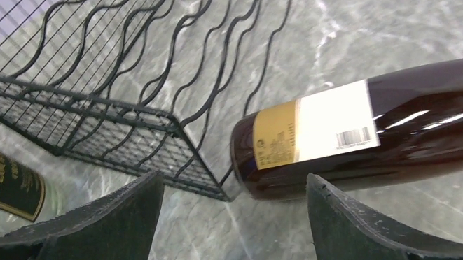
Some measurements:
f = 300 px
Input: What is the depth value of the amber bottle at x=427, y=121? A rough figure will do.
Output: Around 17 centimeters.
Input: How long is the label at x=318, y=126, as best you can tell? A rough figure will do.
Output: It comes to about 8 centimeters.
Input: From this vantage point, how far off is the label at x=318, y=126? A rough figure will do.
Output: About 20 centimeters from the camera.
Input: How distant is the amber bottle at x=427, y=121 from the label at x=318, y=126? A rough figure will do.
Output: Estimated: 6 centimeters.
